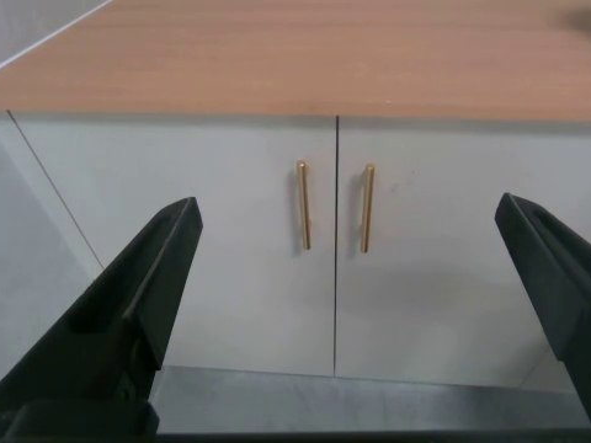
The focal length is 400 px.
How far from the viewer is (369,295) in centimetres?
55.9

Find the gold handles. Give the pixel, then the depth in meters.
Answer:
(303, 202), 0.448 meters

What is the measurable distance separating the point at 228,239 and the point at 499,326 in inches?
16.30

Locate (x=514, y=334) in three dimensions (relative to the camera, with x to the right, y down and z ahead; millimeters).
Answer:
(331, 171, 586)

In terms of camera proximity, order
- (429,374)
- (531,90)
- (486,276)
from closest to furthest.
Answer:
(531,90) → (486,276) → (429,374)

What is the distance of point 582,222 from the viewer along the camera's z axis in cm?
43.2

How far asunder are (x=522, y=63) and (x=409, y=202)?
204mm

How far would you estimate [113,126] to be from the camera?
42.9cm

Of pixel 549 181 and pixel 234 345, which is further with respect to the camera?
pixel 234 345

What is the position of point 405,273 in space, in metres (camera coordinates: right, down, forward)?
(0.144, 0.068, 0.520)

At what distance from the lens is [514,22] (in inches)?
23.22

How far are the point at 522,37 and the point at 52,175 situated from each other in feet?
2.036

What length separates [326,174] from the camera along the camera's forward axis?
1.407 feet

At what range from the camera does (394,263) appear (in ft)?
1.673

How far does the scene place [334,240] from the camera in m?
0.495

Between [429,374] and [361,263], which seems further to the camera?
[429,374]

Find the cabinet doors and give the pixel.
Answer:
(237, 246)

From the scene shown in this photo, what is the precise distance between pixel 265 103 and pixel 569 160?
304mm

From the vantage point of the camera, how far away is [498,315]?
1.838 ft
